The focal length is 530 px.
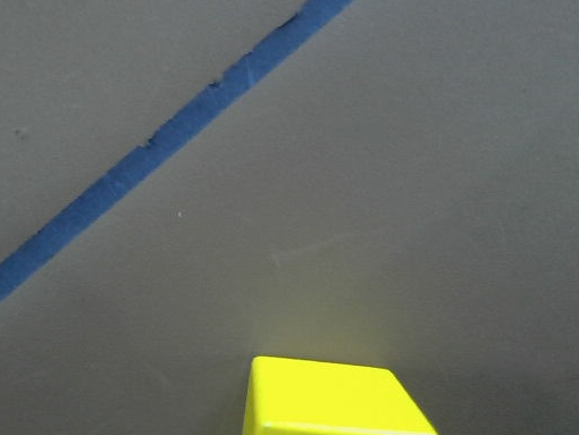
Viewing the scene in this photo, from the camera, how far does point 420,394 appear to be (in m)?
0.19

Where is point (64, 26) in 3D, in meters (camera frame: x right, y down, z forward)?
(-0.075, -0.063, 0.171)

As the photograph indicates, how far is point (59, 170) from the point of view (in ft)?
0.57

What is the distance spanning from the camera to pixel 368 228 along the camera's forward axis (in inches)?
7.27

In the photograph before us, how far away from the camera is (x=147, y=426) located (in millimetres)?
182

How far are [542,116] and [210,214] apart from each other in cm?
12.0

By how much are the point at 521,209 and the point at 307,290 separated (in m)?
0.08

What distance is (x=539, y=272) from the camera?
0.19m

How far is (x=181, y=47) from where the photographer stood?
0.17 meters

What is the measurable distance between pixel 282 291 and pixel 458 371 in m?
0.07

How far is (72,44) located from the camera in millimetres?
171

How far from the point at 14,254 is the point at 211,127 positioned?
0.261 ft

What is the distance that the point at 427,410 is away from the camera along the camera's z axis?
0.19m

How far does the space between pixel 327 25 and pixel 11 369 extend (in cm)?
15.9

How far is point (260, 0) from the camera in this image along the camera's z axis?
176 mm

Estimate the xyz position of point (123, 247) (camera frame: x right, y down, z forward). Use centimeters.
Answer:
(-5.7, 1.0, 17.8)

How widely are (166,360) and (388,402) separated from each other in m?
0.08

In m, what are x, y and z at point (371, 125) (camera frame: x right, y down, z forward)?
(0.028, -0.032, 0.182)
